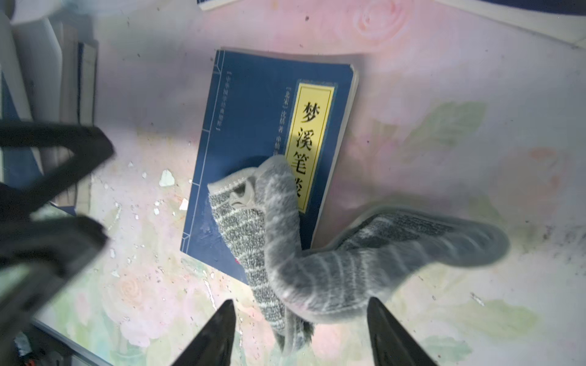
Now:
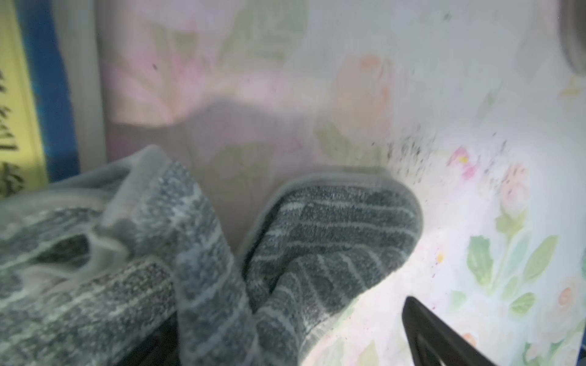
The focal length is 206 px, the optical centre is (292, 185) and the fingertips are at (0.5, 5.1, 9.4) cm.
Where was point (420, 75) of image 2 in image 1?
out of view
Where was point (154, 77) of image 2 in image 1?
[365, 147]
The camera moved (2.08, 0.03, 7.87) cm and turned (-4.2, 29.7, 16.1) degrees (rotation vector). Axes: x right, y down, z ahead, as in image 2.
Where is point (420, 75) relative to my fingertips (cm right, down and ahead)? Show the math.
In image 1: out of view, so can't triangulate
Depth ~ 13.1 cm
Right of the camera ~ 8.2 cm
Down from the camera ~ -6.6 cm
From the fingertips = (right, down, depth) - fingertips = (8.2, -6.6, 13.1) - (0.5, 5.1, 9.4) = (7.7, -11.7, 3.7) cm
If I closed now, would that point be between the fingertips? no
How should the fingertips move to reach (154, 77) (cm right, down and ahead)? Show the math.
In image 1: (365, 147)
Lens distortion: small
With the camera's turn undone = (365, 147) rotated by (4.2, -29.7, -16.1) degrees = (241, 129)
Disparity in x = 241 - 154 = 87 px
Pixels from centre = 241 - 292 = -51 px
Depth = (focal length * move right - pixels from centre * move ahead) / disparity = (206 * 2.08 - (-51) * 7.87) / 87 = (428.48 - (-401.37)) / 87 = 829.85 / 87 = 9.5 cm
Right of the camera ~ -6.4 cm
Down from the camera ~ -4.7 cm
From the fingertips = (right, down, depth) - fingertips = (-6.4, -4.7, 9.5) - (0.5, 5.1, 9.4) = (-6.9, -9.8, 0.1) cm
If I closed now, would that point be between the fingertips? no
